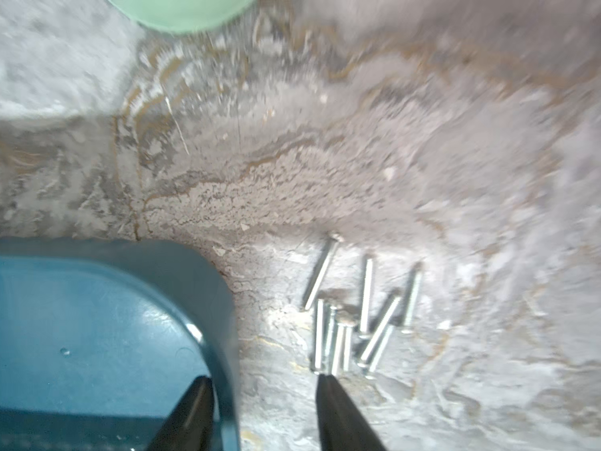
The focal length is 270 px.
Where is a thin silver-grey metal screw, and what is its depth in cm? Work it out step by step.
Location: (334, 238)
Opposite edges: (306, 310), (337, 233)
Apparent span = √((337 - 306)² + (310 - 233)²) = 83 px
True span ≈ 4.4 cm
Depth = focal length · true span / apparent span = 270 · 4.4 / 83 = 14.3 cm
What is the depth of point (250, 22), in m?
0.122
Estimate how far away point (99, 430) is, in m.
0.182
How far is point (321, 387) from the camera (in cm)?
9.0
